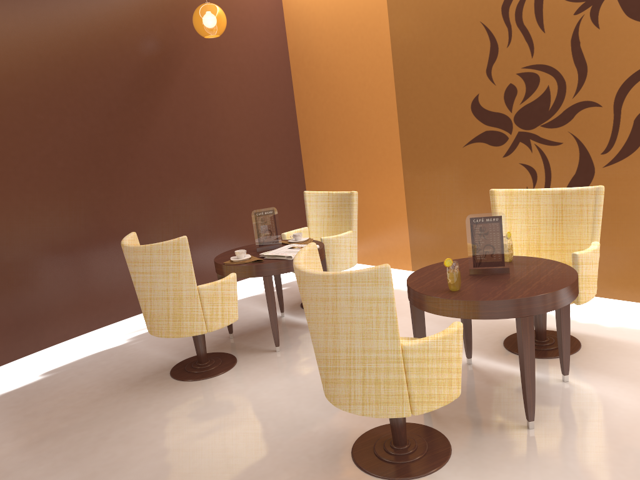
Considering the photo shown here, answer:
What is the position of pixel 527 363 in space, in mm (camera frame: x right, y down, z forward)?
(981, 585, 2625)

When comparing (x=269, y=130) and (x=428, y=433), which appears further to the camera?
(x=269, y=130)

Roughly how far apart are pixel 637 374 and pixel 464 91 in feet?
8.39

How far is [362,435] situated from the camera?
281cm

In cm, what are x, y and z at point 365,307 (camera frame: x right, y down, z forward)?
(18, 26, 215)

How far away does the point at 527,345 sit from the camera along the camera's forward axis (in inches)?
103

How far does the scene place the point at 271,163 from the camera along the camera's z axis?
615 centimetres

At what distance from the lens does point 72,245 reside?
4.67m

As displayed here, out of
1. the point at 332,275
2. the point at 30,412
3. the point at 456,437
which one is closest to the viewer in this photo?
the point at 332,275

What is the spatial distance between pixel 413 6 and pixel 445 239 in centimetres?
207

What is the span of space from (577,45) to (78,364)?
14.4 feet

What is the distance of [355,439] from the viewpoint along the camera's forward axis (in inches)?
110

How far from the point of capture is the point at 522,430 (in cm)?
270

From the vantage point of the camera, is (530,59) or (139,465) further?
(530,59)

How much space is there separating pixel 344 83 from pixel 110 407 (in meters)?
3.76

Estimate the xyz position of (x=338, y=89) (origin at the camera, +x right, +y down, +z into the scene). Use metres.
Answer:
(0.19, -1.55, 5.73)

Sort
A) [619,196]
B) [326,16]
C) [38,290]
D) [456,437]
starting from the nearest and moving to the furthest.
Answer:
[456,437]
[619,196]
[38,290]
[326,16]

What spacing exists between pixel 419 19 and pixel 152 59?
245 cm

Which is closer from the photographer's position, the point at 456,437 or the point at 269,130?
the point at 456,437

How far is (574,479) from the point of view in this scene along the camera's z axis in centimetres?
231

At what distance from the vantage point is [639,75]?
360cm

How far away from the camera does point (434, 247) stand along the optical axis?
5.21 m

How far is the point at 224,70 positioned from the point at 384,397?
436 centimetres
